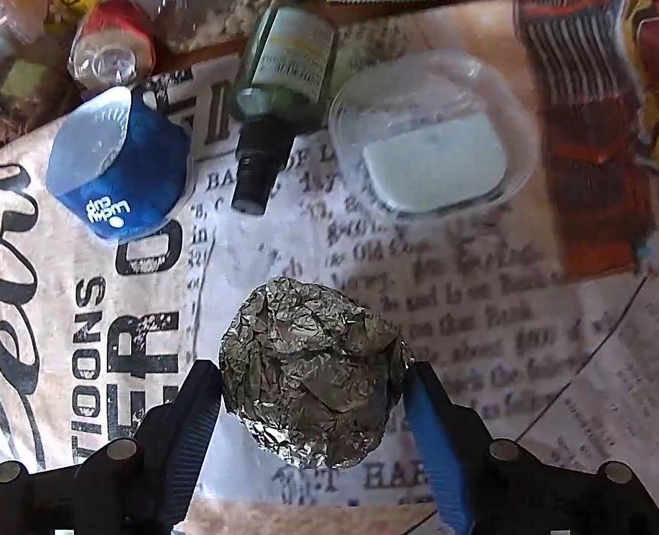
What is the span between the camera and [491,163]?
14.5cm

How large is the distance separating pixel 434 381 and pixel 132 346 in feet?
0.422

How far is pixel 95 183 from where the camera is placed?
0.485ft

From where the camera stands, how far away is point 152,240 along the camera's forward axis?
0.176 metres

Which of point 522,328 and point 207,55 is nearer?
point 522,328

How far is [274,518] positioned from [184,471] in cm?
6.6

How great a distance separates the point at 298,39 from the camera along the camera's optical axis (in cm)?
14.3

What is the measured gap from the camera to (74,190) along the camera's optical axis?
0.149m

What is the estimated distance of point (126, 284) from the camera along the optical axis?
173 millimetres

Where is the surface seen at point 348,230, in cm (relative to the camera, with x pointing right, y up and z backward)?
(0.7, 1.4, -15.3)

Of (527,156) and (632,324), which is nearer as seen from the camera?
(632,324)

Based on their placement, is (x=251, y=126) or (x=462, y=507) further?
(x=251, y=126)

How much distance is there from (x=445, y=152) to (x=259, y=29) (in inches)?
3.59

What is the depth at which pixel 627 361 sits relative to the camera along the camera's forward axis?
0.113 metres

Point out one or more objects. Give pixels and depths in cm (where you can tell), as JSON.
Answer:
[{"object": "green glass bottle", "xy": [281, 89]}, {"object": "blue cup", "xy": [119, 162], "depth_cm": 14.8}, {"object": "printed tablecloth", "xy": [650, 337], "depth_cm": 11.3}, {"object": "crumpled foil ball", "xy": [314, 373], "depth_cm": 10.6}, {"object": "clear plastic tub", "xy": [435, 136]}]

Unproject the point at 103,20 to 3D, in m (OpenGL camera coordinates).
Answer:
(-0.129, 0.146, -0.178)

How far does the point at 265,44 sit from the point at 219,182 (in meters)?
0.065

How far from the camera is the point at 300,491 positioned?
129 millimetres
